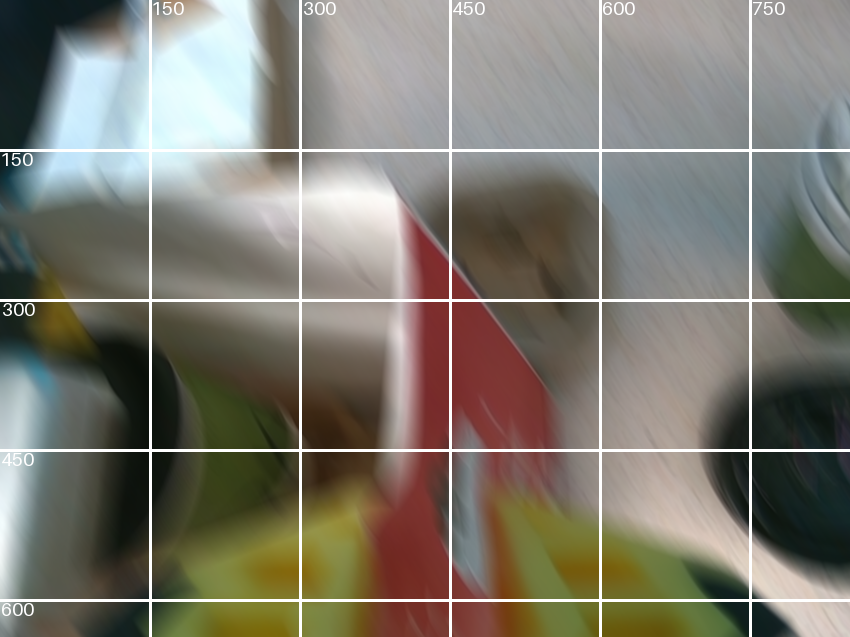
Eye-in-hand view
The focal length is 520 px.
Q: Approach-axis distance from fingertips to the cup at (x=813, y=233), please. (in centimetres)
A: 14.4 cm
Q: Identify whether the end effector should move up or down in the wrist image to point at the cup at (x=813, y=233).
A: up
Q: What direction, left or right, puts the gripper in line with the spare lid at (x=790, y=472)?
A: right
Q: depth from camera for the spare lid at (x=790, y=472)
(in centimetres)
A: 24.2 cm
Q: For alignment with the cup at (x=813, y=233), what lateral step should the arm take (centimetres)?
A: right 16.1 cm
